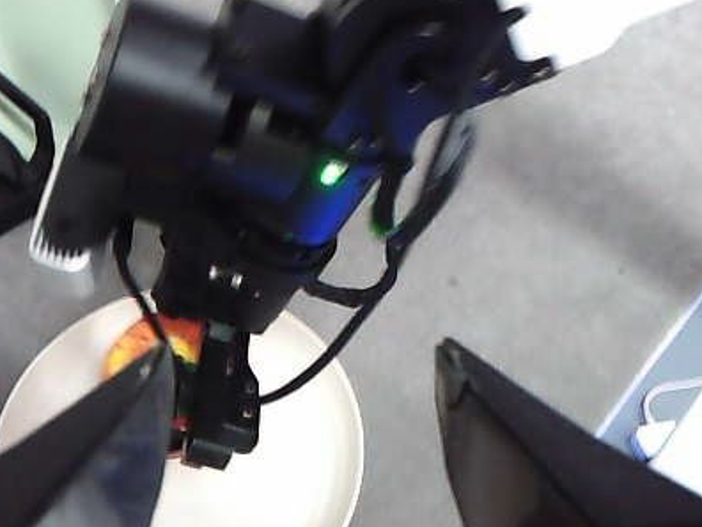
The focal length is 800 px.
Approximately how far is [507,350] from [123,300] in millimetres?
250

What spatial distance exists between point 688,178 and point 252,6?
0.500m

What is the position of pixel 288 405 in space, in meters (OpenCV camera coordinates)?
(-0.038, 0.084, 0.484)

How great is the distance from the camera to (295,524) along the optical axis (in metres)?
0.447

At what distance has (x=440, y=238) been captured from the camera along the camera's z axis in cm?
59.1

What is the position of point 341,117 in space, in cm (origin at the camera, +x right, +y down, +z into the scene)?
(-0.3, -4.8, 26.1)

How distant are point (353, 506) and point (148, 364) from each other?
36.4cm

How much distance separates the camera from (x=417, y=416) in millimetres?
502

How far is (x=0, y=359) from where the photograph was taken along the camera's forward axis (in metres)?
0.490

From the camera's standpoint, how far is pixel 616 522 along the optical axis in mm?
81

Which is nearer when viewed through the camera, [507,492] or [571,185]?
[507,492]

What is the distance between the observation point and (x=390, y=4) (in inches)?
9.22

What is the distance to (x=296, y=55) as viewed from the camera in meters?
0.258

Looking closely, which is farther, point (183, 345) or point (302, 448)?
point (302, 448)

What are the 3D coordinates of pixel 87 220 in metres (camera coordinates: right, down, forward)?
(-0.102, -0.016, 0.307)

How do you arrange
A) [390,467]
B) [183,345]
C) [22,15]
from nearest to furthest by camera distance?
[183,345] → [390,467] → [22,15]

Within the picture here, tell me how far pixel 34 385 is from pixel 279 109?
0.912 ft

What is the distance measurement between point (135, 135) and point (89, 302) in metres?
0.295

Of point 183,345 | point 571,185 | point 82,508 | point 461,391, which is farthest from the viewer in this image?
point 571,185

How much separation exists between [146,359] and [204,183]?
163mm

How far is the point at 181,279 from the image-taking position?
333mm

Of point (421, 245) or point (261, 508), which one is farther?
point (421, 245)

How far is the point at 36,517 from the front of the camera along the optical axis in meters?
0.080
